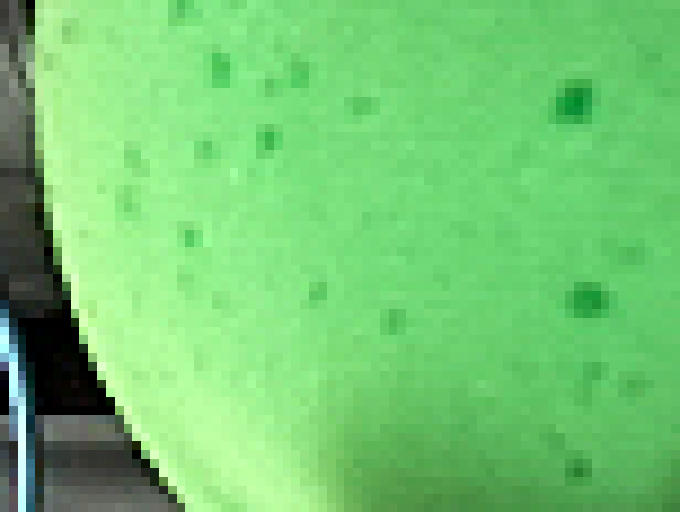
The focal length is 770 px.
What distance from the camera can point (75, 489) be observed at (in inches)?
11.53

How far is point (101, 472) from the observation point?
28.5cm

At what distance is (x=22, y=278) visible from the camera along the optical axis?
19.1cm

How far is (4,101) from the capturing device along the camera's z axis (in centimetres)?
15.8

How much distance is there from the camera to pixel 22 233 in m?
0.177

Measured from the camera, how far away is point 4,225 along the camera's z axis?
17.5 centimetres
